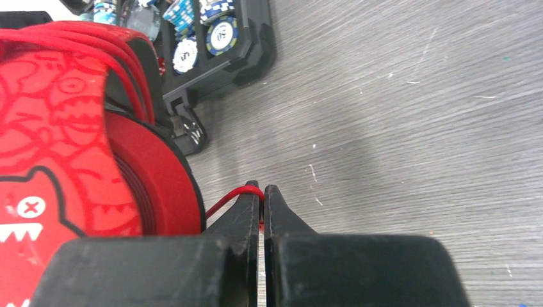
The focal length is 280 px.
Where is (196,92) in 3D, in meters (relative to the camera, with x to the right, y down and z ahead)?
(-0.078, -0.070, 0.301)

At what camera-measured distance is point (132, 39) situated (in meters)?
0.124

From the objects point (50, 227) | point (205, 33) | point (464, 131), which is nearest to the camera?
point (50, 227)

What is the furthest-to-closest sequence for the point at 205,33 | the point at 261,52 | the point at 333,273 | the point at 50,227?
1. the point at 205,33
2. the point at 261,52
3. the point at 50,227
4. the point at 333,273

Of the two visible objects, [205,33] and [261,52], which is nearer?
[261,52]

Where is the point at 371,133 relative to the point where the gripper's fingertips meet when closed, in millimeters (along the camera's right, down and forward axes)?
(89, -37, 81)

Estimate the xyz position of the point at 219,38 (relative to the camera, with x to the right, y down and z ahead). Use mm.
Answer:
(-47, -117, 272)

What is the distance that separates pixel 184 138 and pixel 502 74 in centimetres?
29.5

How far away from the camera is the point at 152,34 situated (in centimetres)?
32.4

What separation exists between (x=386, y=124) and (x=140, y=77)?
18.5 cm

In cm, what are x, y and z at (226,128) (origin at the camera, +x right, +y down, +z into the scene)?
(-4.8, -3.3, 32.2)

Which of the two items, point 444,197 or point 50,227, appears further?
point 444,197

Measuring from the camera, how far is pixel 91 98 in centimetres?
9.1

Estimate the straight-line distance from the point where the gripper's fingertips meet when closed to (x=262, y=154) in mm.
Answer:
143

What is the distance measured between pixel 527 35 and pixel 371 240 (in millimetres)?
233

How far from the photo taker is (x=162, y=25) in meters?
0.320

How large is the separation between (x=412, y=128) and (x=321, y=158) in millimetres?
78

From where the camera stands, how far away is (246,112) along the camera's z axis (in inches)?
12.15

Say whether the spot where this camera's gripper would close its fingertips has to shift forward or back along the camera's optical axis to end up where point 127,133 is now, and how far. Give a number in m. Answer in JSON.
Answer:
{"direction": "back", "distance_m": 0.055}

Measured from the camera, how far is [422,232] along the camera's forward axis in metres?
0.203

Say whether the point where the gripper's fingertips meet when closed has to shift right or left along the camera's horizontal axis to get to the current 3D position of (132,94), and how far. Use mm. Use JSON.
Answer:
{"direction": "left", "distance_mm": 51}

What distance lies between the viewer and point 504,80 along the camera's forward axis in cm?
18.5

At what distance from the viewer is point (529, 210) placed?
17.2 cm

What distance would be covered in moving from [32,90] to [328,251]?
10.3cm

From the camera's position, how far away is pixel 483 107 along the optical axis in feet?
0.623

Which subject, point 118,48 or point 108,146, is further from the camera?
point 118,48

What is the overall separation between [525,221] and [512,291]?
0.147 feet
